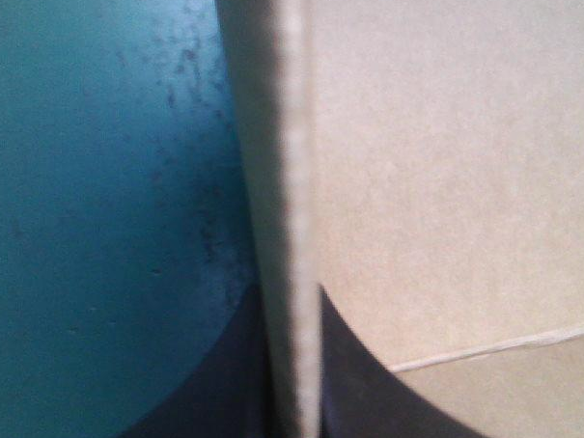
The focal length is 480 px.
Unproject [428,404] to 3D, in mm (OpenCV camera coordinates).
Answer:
(19, 26, 70)

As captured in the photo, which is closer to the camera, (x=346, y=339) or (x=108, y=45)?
(x=346, y=339)

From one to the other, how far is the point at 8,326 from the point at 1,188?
5.9 centimetres

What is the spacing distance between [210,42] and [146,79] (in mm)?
30

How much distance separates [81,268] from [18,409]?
2.71 inches

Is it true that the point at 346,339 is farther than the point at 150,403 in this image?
No

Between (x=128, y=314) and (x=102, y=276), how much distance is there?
20mm

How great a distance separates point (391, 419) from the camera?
0.07 metres

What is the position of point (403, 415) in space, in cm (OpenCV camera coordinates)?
(1.5, 2.6, 6.6)

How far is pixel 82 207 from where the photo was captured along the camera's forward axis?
19.8cm

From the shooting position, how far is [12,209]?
194 mm

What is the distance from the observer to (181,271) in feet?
0.69

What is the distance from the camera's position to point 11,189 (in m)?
0.19

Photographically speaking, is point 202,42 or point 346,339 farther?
point 202,42

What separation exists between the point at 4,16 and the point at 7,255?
95 millimetres

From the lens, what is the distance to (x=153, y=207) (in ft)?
0.66

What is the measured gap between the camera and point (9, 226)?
0.640 feet

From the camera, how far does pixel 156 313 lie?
0.21 m

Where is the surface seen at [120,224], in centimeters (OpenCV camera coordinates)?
(-7.3, 0.2, 20.1)

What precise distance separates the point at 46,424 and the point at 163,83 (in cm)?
15.7

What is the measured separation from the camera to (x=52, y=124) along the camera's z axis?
0.624 feet
